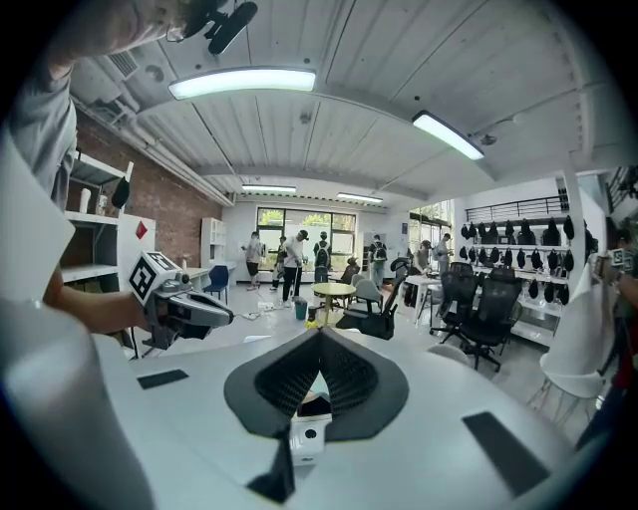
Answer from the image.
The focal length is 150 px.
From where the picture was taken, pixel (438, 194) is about 3.22m away.
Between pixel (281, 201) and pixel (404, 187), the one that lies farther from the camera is pixel (281, 201).
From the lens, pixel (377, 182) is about 3.27m away.
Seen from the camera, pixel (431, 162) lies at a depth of 2.12m.
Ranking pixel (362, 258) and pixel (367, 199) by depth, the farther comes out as pixel (362, 258).
